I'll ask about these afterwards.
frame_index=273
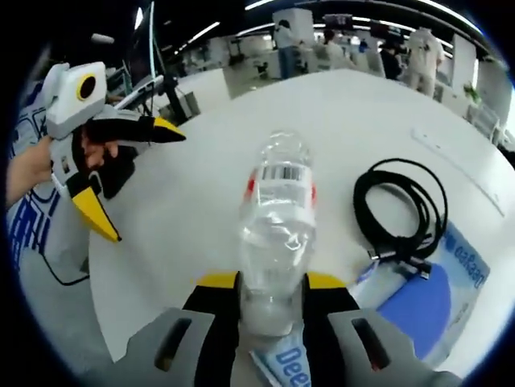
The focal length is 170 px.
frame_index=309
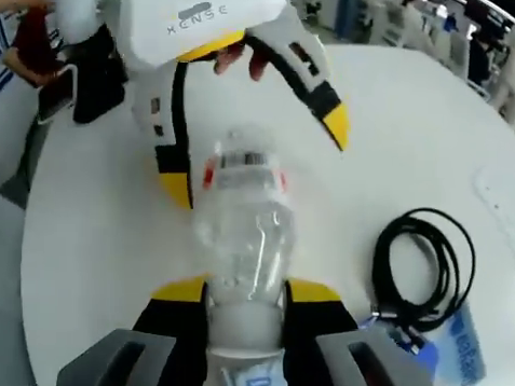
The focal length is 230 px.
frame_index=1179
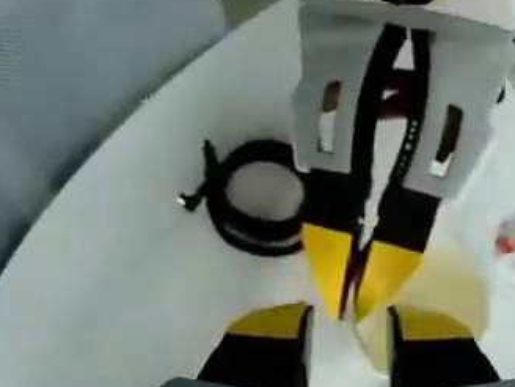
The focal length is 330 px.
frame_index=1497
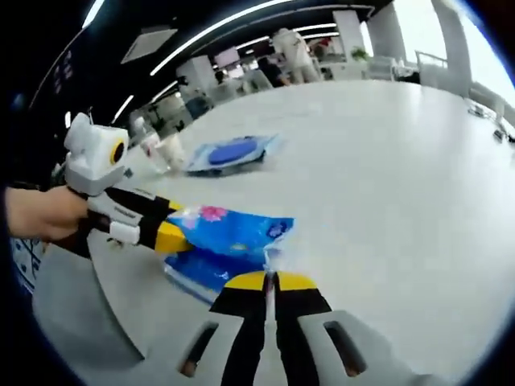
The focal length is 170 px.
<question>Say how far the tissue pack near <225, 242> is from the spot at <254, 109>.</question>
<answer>I get 59.4 cm.</answer>
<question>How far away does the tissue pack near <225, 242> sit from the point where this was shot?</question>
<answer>Around 15.3 cm.</answer>
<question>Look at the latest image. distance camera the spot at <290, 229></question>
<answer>Close to 17.2 cm.</answer>
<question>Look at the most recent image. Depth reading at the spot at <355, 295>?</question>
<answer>Somewhere near 10.5 cm.</answer>
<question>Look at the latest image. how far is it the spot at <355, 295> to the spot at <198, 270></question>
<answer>It's about 14.2 cm.</answer>
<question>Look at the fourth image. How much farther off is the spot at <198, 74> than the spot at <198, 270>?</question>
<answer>401.2 cm farther.</answer>
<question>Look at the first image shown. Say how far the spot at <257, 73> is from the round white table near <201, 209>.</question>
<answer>About 487.6 cm apart.</answer>
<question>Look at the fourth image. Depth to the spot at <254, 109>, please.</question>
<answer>The camera is 60.4 cm from the spot at <254, 109>.</answer>
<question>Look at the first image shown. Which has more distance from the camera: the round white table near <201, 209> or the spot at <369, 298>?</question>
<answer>The more distant is the round white table near <201, 209>.</answer>
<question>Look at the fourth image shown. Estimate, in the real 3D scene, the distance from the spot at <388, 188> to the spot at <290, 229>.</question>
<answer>That's roughly 12.7 cm.</answer>
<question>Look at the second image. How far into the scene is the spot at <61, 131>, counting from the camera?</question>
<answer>Its depth is about 26.4 cm.</answer>
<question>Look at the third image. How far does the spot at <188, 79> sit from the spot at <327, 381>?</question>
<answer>Roughly 30.9 cm in a straight line.</answer>
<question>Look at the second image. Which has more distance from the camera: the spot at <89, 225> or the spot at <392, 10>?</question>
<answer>The spot at <392, 10>, it's more distant.</answer>
